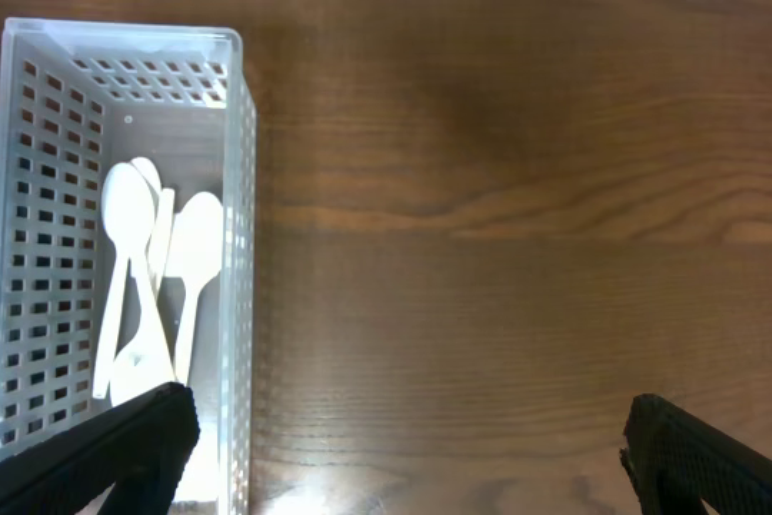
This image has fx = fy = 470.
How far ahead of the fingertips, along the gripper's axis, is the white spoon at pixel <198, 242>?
about 22.9 cm
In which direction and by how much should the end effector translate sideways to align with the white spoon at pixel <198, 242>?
15.0 cm to the left
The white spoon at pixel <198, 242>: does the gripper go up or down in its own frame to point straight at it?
down
